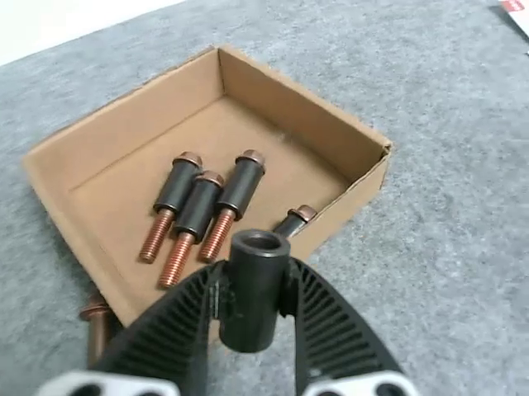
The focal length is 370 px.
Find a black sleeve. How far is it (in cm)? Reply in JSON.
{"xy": [250, 309], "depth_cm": 11.8}
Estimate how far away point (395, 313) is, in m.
0.18
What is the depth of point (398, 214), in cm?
21.0
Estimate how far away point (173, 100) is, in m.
0.26
